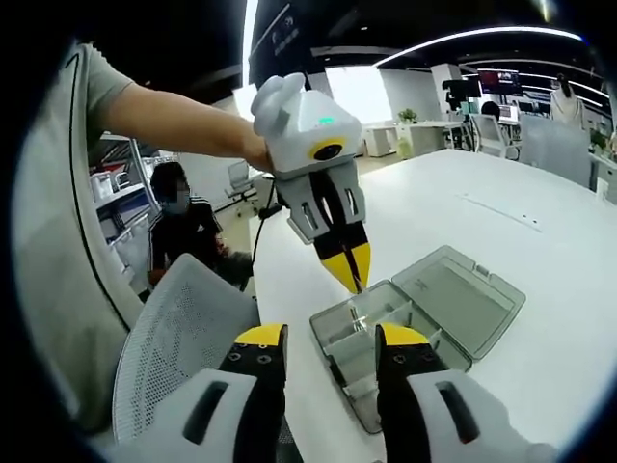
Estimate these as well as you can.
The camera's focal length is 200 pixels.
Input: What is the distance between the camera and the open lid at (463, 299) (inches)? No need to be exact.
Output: 9 in.
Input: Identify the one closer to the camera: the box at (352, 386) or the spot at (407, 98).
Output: The box at (352, 386).
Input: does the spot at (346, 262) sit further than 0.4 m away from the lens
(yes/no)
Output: No.
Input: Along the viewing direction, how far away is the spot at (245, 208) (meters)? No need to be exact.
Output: 3.84 m.
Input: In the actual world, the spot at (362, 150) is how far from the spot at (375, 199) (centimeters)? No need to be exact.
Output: 475 cm.
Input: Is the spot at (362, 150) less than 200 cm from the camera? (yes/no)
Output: No.
